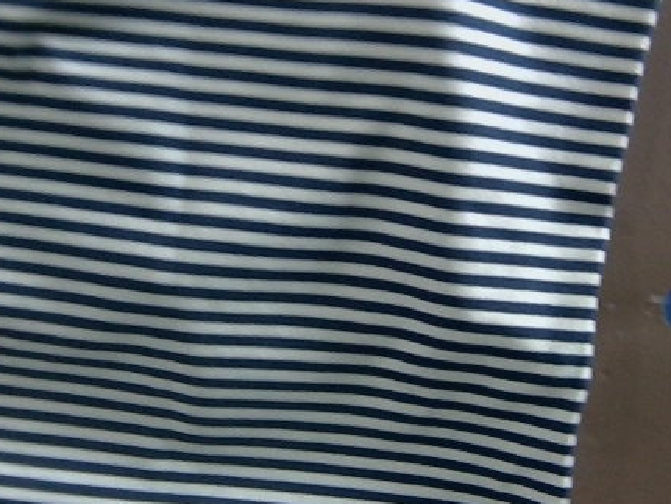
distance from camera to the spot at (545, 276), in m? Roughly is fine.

0.20 metres

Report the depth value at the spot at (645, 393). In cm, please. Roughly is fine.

21 centimetres

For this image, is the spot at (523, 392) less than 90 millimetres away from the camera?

no

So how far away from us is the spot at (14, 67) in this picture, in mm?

202 millimetres

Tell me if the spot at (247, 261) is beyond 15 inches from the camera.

no

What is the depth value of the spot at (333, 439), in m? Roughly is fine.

0.22 metres

